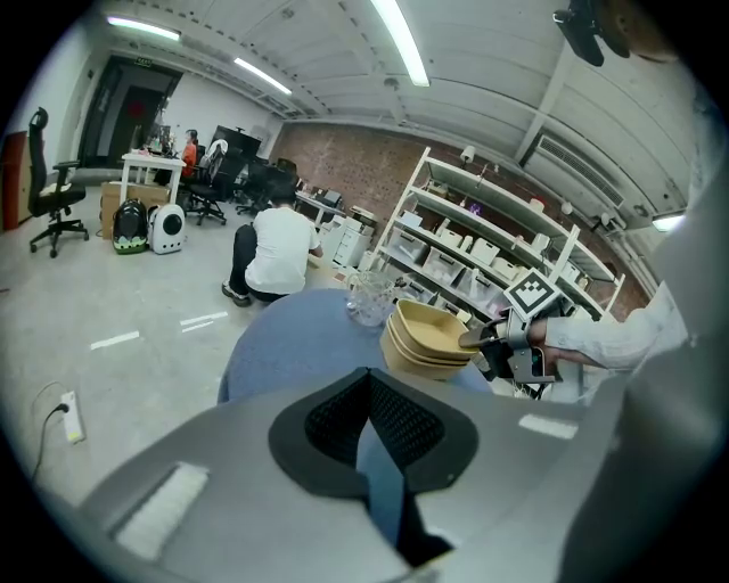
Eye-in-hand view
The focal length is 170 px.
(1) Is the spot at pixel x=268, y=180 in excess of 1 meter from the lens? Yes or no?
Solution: Yes.
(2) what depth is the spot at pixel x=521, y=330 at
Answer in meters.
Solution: 0.19 meters.
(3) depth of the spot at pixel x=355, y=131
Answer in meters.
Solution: 2.65 meters.
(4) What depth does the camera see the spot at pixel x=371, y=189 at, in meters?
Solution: 2.70 meters.
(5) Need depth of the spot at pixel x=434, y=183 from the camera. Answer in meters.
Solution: 1.92 meters.
